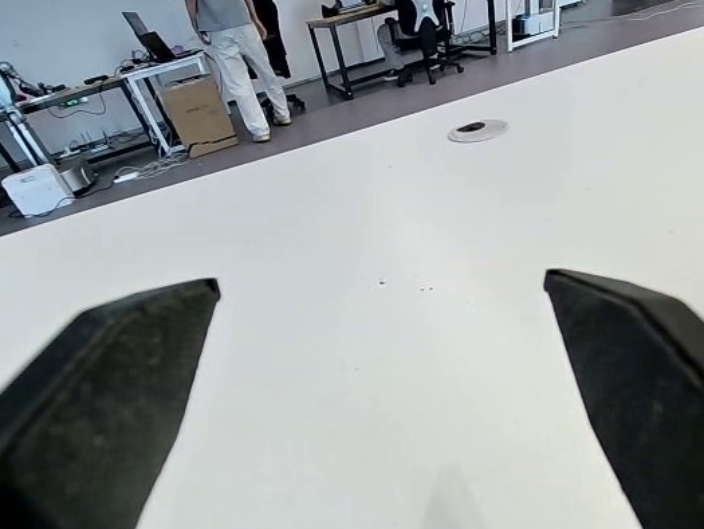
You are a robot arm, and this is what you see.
(1) Please estimate how far the spot at pixel <431, 207> lies from the spot at pixel <573, 290>. (Unit: centimeters) Leave out the unit.
Solution: 23.5
(2) If I'm looking through this camera, how far away is the spot at pixel <675, 73> in centimeters? Leave out the unit.
Solution: 43.9
(3) What is the distance between the camera and the small round disc in centimeters? Leave out the unit. Not visible? Then just say "N/A".
Solution: 42.3
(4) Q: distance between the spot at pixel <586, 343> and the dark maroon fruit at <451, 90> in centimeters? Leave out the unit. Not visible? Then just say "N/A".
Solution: N/A
